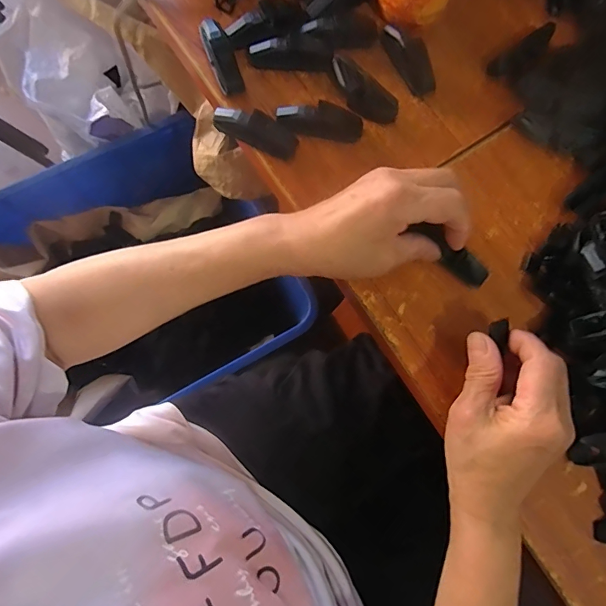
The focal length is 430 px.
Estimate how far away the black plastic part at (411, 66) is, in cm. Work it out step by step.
Opposite edges: (389, 24), (431, 93)
Actual size ≈ 7.3 cm
Size in the image = sqrt((431 - 389)^2 + (93 - 24)^2) = 81 px
Depth = focal length * actual size / size in the image = 430 * 7.3 / 81 = 38.8 cm
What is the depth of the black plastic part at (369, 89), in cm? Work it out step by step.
Opposite edges: (331, 63), (396, 117)
Actual size ≈ 7.4 cm
Size in the image = sqrt((396 - 331)^2 + (117 - 63)^2) = 85 px
Depth = focal length * actual size / size in the image = 430 * 7.4 / 85 = 37.4 cm
